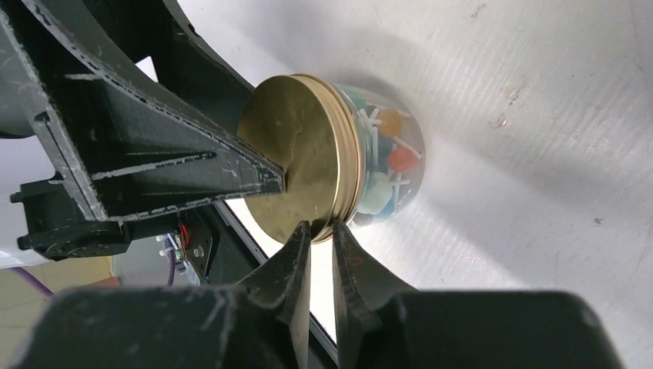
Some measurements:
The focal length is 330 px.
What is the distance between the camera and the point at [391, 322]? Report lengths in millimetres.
The camera is 40 mm from the point at [391, 322].
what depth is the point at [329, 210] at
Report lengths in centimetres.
The depth is 13.6 cm.
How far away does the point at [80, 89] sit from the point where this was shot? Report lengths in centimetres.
12.3 cm.
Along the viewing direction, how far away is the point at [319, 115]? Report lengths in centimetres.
Depth: 13.4 cm.
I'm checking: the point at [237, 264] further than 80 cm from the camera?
No
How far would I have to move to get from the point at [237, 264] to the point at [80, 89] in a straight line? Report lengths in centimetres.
I'd say 24.5 cm.
